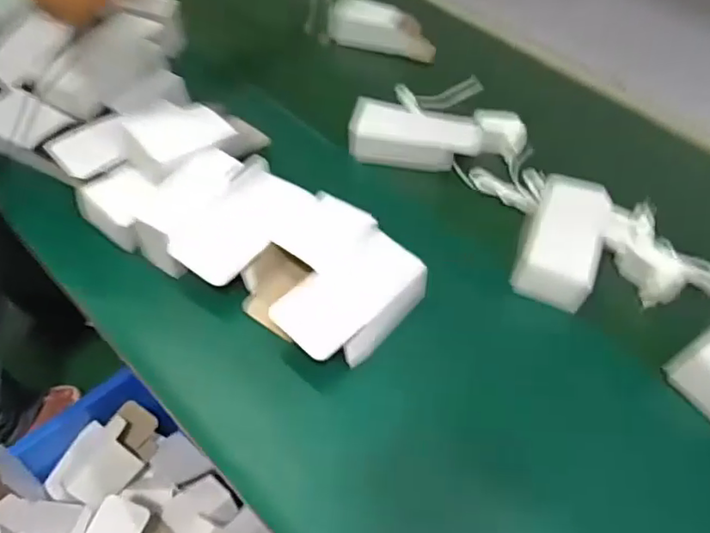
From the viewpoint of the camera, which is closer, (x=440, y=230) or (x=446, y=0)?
(x=440, y=230)

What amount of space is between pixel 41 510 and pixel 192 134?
567 mm

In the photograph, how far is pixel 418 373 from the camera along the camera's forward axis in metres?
0.72

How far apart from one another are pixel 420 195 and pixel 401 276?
0.20m

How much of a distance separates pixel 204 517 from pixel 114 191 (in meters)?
0.50

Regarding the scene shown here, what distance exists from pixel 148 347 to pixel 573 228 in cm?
43.0

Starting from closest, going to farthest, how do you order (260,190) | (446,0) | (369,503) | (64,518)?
(260,190) → (369,503) → (64,518) → (446,0)

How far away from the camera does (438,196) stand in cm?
72.4

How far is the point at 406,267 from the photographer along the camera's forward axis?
1.832 feet

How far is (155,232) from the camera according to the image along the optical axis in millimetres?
549

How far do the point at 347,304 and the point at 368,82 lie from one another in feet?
2.19

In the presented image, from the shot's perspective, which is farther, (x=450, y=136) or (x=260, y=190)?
(x=450, y=136)

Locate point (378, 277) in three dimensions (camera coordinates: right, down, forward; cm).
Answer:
(2.2, 1.0, 55.0)

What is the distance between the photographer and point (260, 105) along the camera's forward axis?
2.468 ft

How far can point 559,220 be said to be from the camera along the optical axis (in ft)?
2.01

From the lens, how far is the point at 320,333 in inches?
19.87

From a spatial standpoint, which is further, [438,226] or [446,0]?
[446,0]

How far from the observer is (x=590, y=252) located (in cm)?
58.6

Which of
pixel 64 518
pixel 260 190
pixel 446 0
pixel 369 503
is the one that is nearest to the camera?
pixel 260 190

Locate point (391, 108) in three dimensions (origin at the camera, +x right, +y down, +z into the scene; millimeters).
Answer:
(46, -199, 746)

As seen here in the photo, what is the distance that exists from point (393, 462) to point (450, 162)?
361 mm

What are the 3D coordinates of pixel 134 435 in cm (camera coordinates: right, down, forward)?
(-34.2, 26.2, 91.8)

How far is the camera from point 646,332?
60.7 cm
